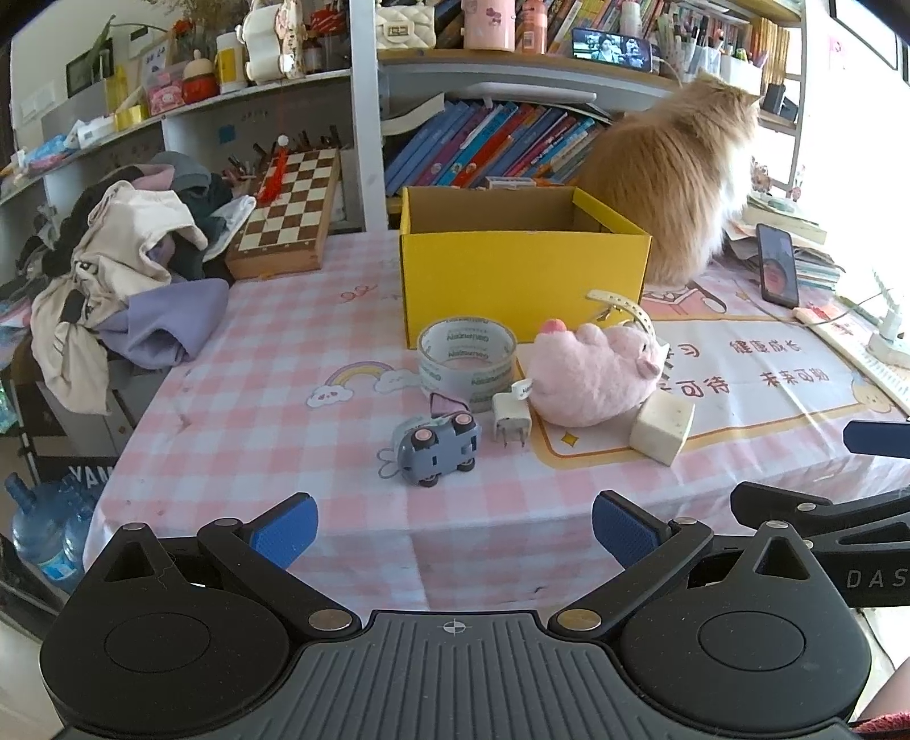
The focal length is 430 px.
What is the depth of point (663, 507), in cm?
28.0
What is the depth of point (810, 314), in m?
0.499
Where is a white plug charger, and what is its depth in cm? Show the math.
Location: (512, 424)
Opposite edges: (511, 391), (513, 436)
Size in pixels = √((513 - 511)² + (436 - 391)²) = 45 px
True size ≈ 3.5 cm
Distance from the camera = focal length · true size / size in pixels = 430 · 3.5 / 45 = 33.4 cm
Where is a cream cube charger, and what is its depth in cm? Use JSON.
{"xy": [662, 427], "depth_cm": 29.0}
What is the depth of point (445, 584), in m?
0.310
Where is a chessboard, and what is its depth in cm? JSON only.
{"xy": [290, 210], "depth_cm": 58.6}
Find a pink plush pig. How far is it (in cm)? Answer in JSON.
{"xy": [591, 370], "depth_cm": 28.6}
